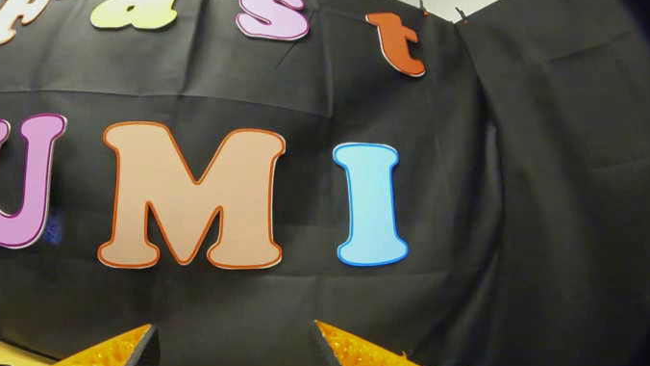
Question: Depth estimate for the spot at pixel (305, 240), please. In cm, please. A rough figure will do. Use a full sentence.
Answer: By my estimate, the spot at pixel (305, 240) is 63 centimeters from the camera.

Question: How much distance separates the camera from the spot at pixel (121, 5)? In cm, please. A rough figure will do. Use a full sentence.
Answer: The range from the camera to the spot at pixel (121, 5) is 57 centimeters.

Question: Depth to the spot at pixel (339, 248), please. In cm, please. A rough figure will do. Tell me briefly.
Answer: The depth of the spot at pixel (339, 248) is 65 centimeters.

